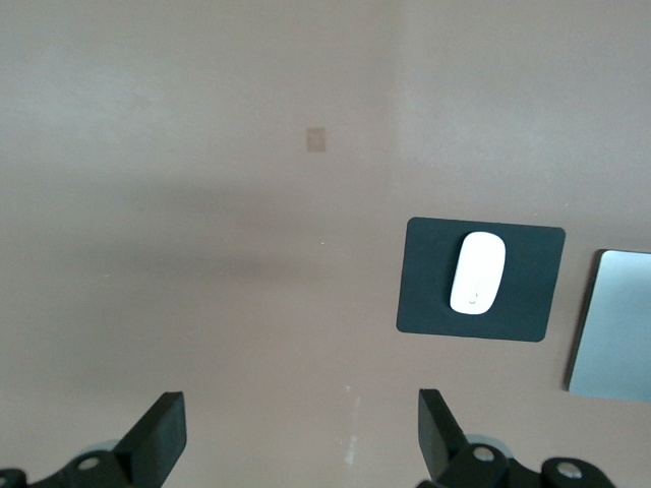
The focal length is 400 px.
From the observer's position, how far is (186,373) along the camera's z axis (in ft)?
1.895

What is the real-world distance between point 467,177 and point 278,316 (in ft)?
1.028

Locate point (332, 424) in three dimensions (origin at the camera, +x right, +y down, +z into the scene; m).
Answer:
(0.005, 0.263, 0.587)

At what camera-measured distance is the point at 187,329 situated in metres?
0.562

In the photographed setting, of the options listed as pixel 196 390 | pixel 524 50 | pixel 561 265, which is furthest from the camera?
pixel 196 390

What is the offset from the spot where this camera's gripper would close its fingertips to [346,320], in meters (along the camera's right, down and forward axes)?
(0.035, 0.038, 0.385)

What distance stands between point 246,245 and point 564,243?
420mm

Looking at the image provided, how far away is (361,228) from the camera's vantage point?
0.519 m

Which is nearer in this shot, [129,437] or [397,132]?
[129,437]

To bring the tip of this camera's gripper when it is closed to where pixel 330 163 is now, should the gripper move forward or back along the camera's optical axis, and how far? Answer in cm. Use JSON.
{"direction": "forward", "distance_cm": 33.8}

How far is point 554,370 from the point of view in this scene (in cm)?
55.4

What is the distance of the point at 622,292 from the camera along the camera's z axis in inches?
20.47

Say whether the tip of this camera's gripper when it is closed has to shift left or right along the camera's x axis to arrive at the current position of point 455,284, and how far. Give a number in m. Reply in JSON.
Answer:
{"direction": "right", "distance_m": 0.177}

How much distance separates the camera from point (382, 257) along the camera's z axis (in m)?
0.527

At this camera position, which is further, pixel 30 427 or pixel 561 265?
pixel 30 427

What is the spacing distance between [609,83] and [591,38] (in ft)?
0.191

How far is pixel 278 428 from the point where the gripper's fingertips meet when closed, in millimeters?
482

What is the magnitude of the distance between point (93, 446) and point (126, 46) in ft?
1.930

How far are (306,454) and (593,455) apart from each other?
16.88 inches

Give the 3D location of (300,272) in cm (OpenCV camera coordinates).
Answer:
(-3.8, 3.3, 53.6)

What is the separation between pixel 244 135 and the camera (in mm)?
499

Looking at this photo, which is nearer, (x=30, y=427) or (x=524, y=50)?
(x=524, y=50)

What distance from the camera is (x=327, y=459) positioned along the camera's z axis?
23.68 inches

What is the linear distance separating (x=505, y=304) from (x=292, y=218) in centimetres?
31.1

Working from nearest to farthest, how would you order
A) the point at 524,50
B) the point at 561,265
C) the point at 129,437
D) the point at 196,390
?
the point at 129,437 < the point at 524,50 < the point at 561,265 < the point at 196,390

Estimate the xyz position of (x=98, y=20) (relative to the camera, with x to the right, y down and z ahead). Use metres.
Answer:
(-0.280, -0.277, 0.474)

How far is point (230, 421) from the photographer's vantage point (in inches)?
23.35
